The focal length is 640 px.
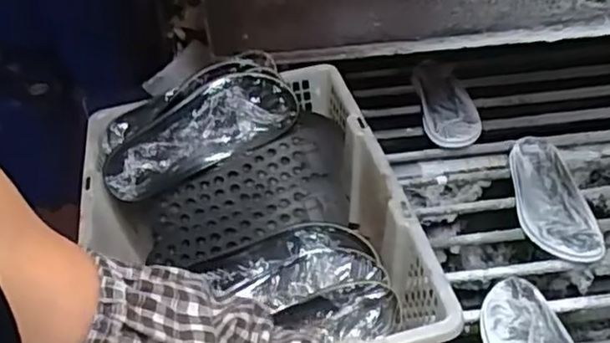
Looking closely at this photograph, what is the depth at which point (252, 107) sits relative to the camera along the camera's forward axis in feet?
2.581

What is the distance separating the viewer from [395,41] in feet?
3.073

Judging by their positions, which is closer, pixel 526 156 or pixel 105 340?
pixel 105 340

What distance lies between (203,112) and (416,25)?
1.147ft

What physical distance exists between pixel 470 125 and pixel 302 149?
39.7 centimetres

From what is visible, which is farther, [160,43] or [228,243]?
[160,43]

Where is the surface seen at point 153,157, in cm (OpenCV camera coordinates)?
(-18.2, -1.7, 77.4)

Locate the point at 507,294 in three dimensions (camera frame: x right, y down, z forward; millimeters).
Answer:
(253, 154, 803)

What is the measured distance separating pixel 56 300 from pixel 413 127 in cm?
89.3

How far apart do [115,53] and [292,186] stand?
1.089 metres

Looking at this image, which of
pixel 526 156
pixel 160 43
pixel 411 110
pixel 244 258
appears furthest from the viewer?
pixel 160 43

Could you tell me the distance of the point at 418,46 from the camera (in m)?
0.924

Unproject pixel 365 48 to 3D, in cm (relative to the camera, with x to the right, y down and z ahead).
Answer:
(8.6, -17.5, 91.3)

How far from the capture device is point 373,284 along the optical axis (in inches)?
26.05

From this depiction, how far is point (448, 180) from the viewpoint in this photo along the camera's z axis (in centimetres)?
104.1

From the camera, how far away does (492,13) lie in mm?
921

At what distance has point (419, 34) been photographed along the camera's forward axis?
0.923 metres

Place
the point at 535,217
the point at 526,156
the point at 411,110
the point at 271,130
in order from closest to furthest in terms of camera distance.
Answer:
the point at 271,130 < the point at 535,217 < the point at 526,156 < the point at 411,110

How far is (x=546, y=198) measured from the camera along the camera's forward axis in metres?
0.941

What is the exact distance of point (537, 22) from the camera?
936mm

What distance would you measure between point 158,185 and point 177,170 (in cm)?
2.9

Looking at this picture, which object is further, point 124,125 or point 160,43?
point 160,43

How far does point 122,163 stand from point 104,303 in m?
0.479
